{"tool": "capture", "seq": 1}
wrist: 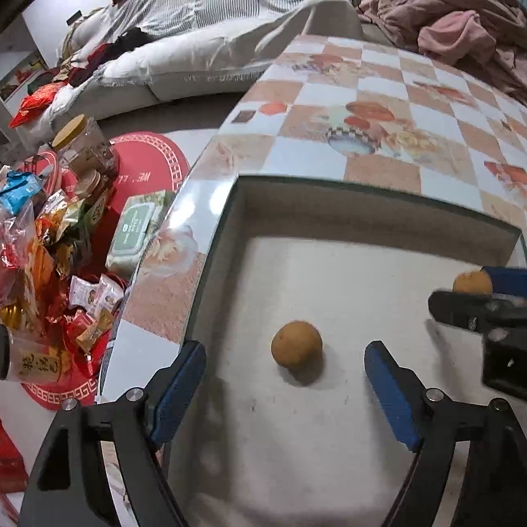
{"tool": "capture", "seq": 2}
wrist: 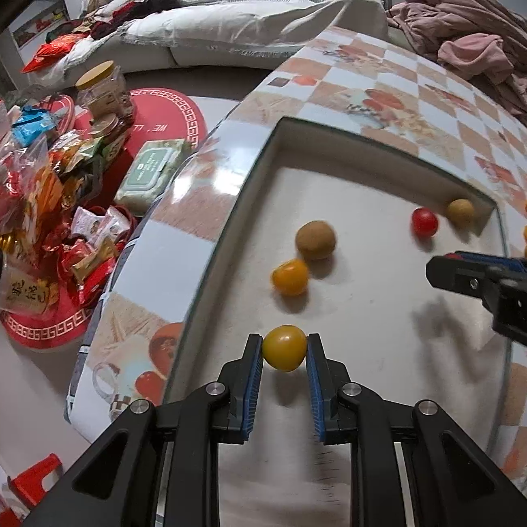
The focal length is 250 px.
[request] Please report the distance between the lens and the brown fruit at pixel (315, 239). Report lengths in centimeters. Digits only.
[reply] 14.5
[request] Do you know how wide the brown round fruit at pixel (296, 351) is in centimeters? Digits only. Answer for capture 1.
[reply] 2.6
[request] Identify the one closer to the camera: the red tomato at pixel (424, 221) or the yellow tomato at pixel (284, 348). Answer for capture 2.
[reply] yellow tomato
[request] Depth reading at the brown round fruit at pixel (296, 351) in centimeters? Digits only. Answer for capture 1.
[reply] 11.4
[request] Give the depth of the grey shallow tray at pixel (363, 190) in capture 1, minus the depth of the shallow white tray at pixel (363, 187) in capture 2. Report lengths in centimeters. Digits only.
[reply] -5.0
